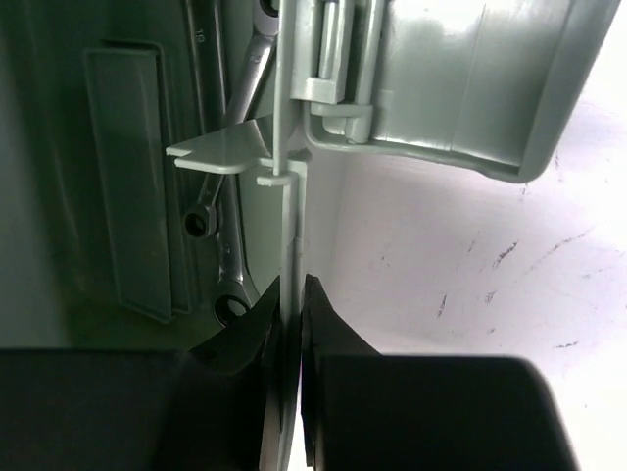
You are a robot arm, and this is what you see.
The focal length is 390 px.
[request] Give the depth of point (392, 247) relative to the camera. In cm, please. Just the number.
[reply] 20.6
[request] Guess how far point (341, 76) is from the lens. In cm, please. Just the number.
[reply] 9.2
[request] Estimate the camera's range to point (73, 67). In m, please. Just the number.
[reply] 0.217
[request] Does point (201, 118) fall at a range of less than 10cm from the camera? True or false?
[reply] false
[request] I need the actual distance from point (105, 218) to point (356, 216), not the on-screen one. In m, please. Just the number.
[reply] 0.167
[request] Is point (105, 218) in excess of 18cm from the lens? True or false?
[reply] true
